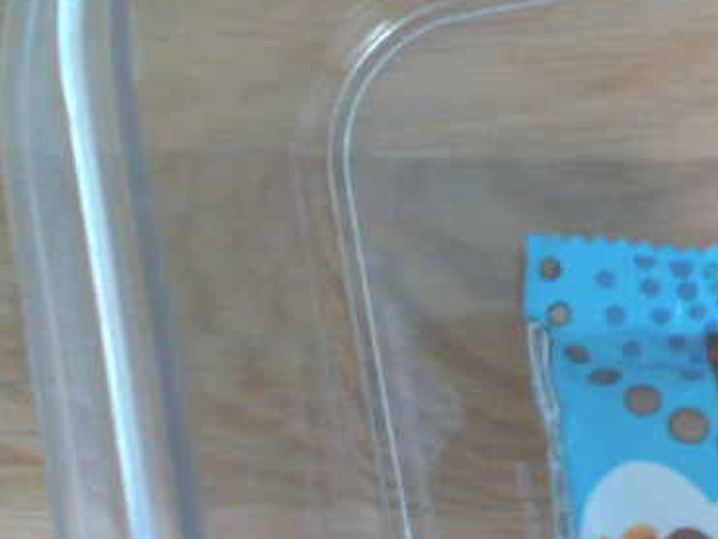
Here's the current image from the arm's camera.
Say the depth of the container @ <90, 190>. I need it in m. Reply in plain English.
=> The container @ <90, 190> is at a depth of 0.175 meters.
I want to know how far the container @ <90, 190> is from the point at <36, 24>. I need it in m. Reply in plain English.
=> The real-world distance between the container @ <90, 190> and the point at <36, 24> is approximately 0.025 meters.
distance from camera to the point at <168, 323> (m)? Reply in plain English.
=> The estimated depth of the point at <168, 323> from the camera is 0.174 meters.
